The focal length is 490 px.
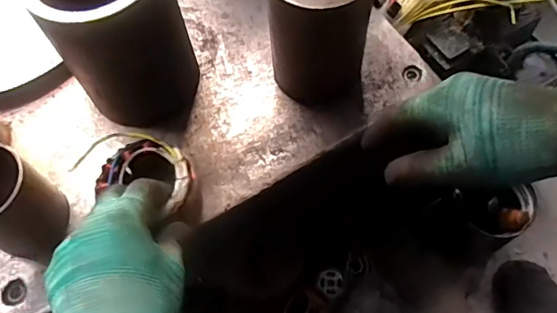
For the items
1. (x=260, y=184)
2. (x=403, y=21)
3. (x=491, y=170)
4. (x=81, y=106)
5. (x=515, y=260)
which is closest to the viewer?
(x=491, y=170)

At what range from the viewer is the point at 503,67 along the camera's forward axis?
0.609 metres

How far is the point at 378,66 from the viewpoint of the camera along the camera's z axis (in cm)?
50.4

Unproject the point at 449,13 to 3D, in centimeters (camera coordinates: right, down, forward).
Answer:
(21.9, -18.4, 63.4)

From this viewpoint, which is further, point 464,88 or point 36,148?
point 36,148

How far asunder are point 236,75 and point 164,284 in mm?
247

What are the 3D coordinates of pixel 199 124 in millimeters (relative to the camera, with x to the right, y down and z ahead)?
(-77, -31, 482)

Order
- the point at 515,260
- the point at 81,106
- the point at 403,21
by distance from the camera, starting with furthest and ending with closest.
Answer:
the point at 515,260
the point at 403,21
the point at 81,106

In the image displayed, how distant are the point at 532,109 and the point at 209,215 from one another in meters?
0.269

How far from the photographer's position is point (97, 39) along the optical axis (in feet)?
1.250

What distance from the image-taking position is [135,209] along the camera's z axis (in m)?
0.341

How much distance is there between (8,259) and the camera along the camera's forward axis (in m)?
0.432

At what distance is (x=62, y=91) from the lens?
0.510 m

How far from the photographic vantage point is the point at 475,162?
322 mm

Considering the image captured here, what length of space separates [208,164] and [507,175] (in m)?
0.258

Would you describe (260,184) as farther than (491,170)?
Yes

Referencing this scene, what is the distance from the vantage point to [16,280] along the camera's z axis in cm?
42.4

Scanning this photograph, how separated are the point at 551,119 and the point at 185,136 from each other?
312mm

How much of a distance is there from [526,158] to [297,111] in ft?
0.744

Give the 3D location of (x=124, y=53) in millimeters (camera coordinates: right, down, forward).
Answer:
(-131, -88, 417)

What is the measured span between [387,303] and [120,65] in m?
0.592

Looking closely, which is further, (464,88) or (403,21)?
(403,21)

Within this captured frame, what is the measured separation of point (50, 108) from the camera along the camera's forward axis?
19.74 inches
